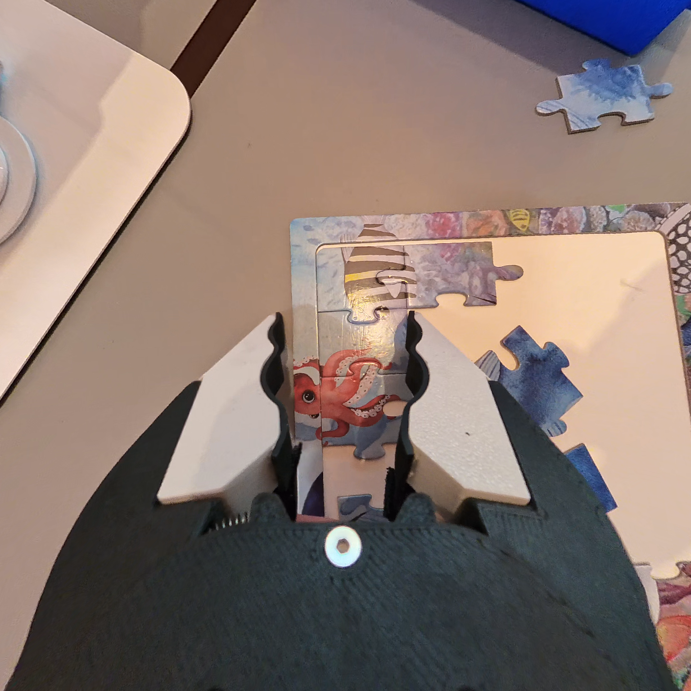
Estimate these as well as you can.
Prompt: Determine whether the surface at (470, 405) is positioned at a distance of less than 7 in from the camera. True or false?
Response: True.

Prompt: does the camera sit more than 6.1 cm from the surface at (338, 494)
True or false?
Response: True.

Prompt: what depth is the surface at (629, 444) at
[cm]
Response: Around 14.6 cm.

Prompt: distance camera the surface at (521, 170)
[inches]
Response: Around 6.3 in.

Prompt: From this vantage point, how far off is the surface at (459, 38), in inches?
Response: Around 6.6 in.

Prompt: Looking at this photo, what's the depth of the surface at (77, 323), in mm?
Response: Around 153 mm.

